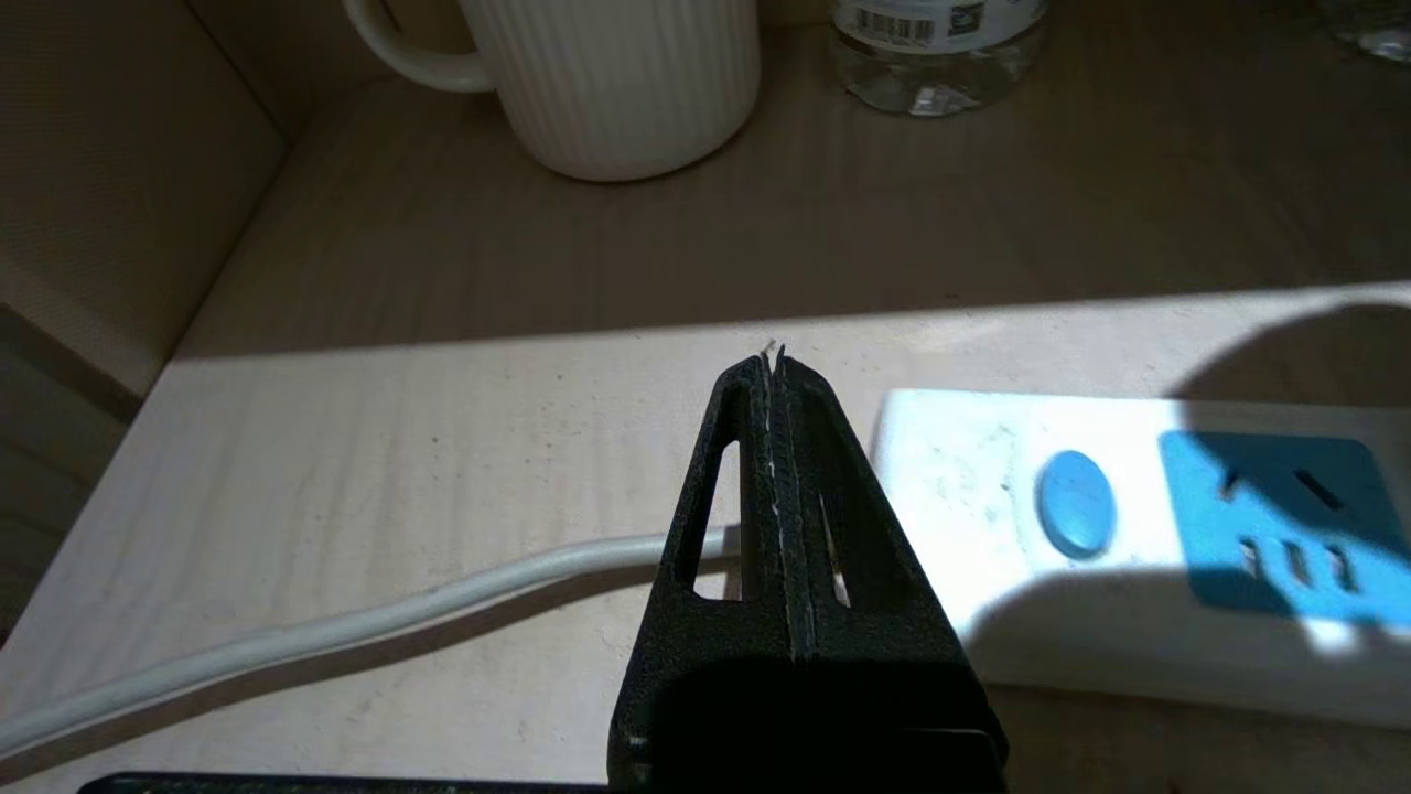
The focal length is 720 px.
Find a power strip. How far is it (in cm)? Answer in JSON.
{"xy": [1148, 550], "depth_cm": 12.6}
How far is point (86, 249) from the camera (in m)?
0.215
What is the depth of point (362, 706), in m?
0.155
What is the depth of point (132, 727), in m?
0.161
